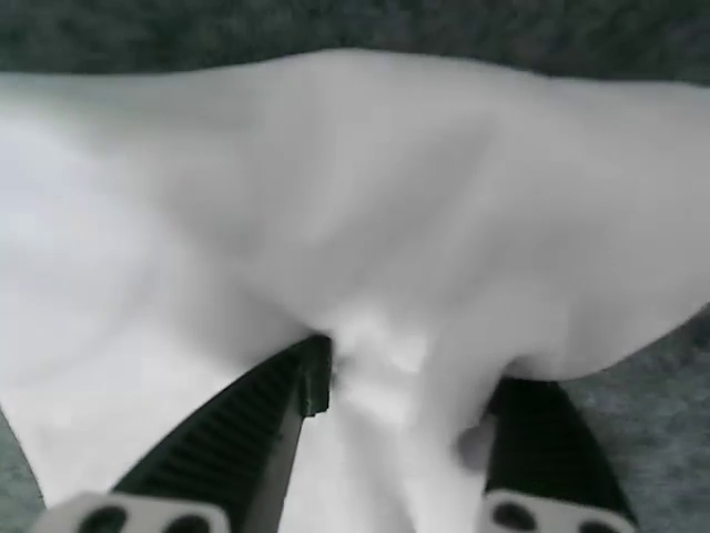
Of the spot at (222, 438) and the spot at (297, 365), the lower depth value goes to the spot at (222, 438).
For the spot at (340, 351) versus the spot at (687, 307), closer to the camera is the spot at (687, 307).
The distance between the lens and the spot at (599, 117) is 10.2 centimeters.
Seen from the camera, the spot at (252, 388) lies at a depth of 12.3 centimeters.
